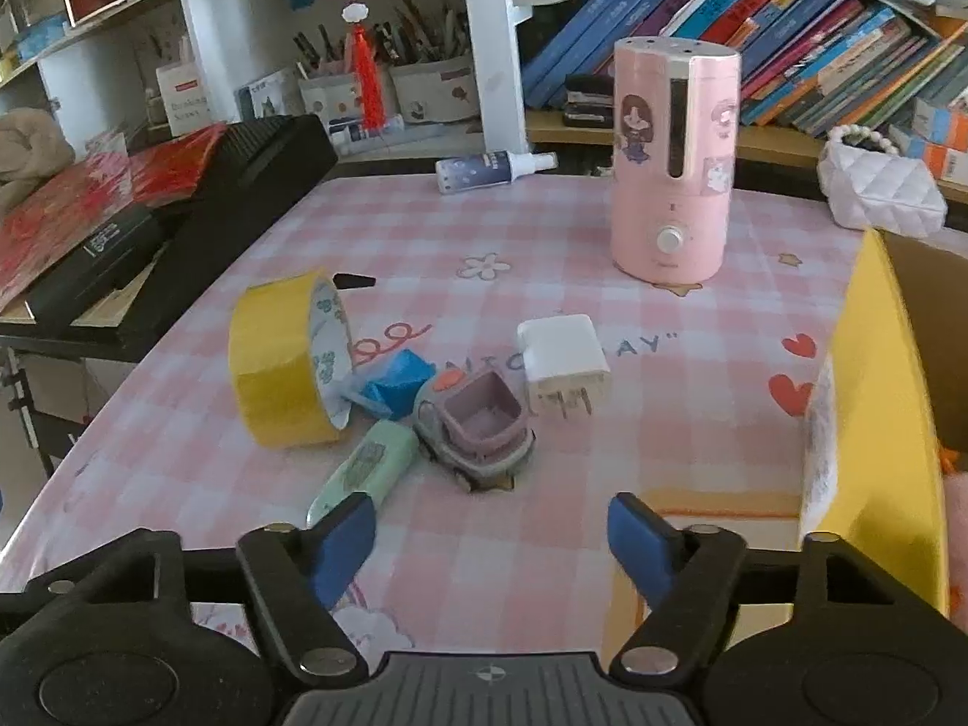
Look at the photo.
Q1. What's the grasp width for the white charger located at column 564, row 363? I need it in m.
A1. The white charger located at column 564, row 363 is roughly 0.044 m across.

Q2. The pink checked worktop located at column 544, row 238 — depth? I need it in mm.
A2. The depth of the pink checked worktop located at column 544, row 238 is 436 mm.

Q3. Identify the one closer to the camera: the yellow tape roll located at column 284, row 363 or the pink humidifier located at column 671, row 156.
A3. Between the pink humidifier located at column 671, row 156 and the yellow tape roll located at column 284, row 363, the nearer to the camera turns out to be the yellow tape roll.

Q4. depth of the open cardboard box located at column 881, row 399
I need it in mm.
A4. The distance between the lens and the open cardboard box located at column 881, row 399 is 152 mm.

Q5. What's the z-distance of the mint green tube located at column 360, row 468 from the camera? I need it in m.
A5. The distance between the lens and the mint green tube located at column 360, row 468 is 0.255 m.

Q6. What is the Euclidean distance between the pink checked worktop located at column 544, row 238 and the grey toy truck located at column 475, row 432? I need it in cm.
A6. The estimated distance from the grey toy truck located at column 475, row 432 to the pink checked worktop located at column 544, row 238 is 23.4 cm.

